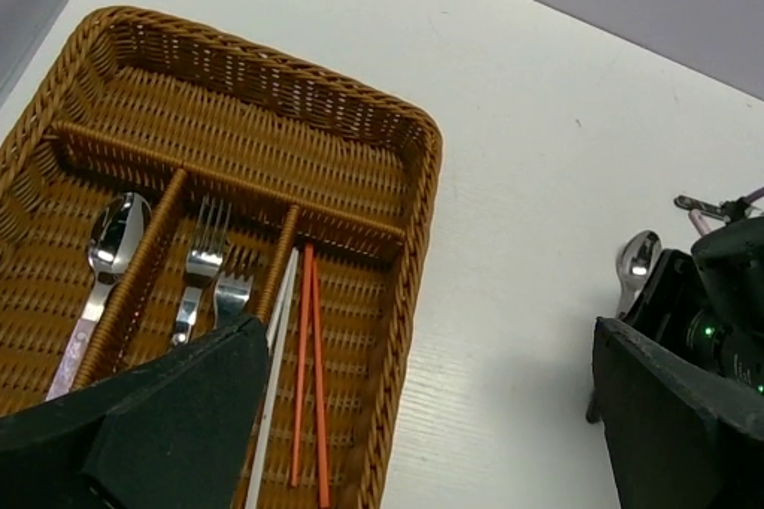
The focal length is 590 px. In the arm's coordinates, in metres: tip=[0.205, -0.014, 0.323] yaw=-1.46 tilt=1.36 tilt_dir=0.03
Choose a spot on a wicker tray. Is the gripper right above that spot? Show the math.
Wicker tray: pixel (426, 191)
Where the gripper would land: (277, 470)
Gap right in the image ~ 0.082 m
Gap up in the image ~ 0.216 m
Image right, in the arm's axes = (cos(yaw), sin(yaw)) = (cos(-1.46), sin(-1.46)) = (0.111, -0.994)
Image up, in the arm's axes = (-sin(yaw), cos(yaw)) = (0.994, 0.111)
Move = gap right * image right + gap up * image up = 0.082 * (0.111, -0.994) + 0.216 * (0.994, 0.111) = (0.224, -0.058) m
New position = tip + move = (0.205, -0.014) + (0.224, -0.058) = (0.429, -0.072) m
Distance to move = sqrt(0.224**2 + (-0.058)**2) = 0.231 m
Lined up (within 0.02 m)? 0.231 >= 0.02, so no
